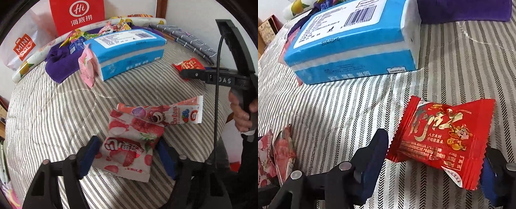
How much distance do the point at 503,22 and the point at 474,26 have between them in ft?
0.131

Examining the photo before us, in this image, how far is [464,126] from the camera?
0.091 meters

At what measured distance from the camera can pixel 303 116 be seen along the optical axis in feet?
0.641

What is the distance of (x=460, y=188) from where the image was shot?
0.335 feet

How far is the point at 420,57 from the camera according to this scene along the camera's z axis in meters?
0.175

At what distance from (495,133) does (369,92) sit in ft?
0.391

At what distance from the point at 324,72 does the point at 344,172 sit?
0.457ft

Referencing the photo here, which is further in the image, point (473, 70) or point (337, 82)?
point (337, 82)

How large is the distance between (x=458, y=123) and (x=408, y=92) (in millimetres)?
68

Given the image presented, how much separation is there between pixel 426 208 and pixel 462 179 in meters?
0.042

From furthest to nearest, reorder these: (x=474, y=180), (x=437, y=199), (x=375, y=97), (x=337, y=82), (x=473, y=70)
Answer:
(x=337, y=82)
(x=375, y=97)
(x=473, y=70)
(x=437, y=199)
(x=474, y=180)

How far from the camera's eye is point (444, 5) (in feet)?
0.576

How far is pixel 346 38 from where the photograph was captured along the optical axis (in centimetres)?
14.4

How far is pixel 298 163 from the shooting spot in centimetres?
16.6

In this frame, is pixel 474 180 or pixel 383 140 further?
pixel 383 140

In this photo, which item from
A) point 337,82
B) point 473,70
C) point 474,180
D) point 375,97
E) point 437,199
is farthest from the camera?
point 337,82

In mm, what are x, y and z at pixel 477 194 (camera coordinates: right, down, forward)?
(57, 63, 95)

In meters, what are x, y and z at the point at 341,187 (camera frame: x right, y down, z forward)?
(-0.022, 0.037, 0.070)

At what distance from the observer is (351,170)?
0.081 metres

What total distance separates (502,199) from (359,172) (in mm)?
67

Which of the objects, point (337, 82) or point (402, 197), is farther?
point (337, 82)

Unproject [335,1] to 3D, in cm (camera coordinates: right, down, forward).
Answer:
(-9.8, -16.9, 25.2)

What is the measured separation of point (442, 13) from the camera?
0.184m
